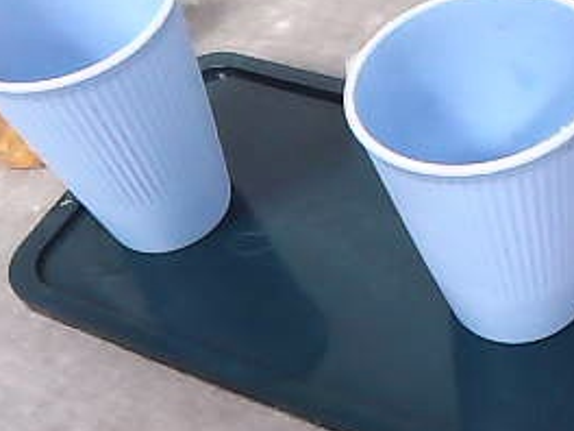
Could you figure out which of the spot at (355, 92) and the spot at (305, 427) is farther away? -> The spot at (305, 427).
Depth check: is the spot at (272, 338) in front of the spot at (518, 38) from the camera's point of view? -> No.
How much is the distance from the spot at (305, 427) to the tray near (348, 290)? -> 61 mm.
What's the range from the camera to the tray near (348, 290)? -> 397 mm.
